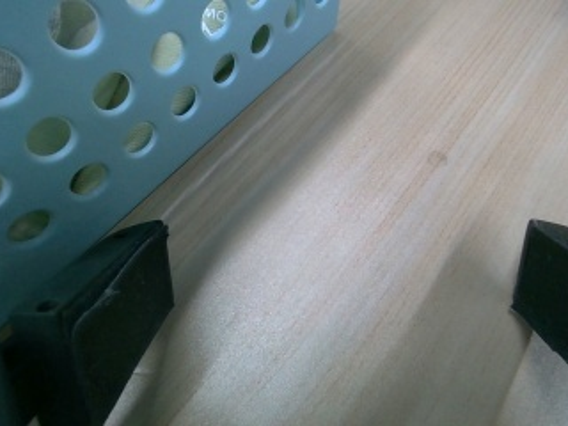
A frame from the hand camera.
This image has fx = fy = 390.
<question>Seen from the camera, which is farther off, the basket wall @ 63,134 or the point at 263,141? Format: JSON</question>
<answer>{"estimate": "point at 263,141"}</answer>
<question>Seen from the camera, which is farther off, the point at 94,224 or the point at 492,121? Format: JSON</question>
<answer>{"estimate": "point at 492,121"}</answer>
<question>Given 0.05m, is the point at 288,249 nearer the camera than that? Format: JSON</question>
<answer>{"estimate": false}</answer>
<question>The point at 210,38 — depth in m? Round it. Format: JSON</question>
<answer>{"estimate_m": 0.09}</answer>
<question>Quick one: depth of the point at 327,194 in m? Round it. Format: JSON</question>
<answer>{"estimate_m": 0.11}</answer>
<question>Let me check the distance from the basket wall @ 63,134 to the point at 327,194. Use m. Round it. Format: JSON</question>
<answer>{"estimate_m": 0.07}</answer>
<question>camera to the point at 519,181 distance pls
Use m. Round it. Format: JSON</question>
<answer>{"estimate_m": 0.11}</answer>
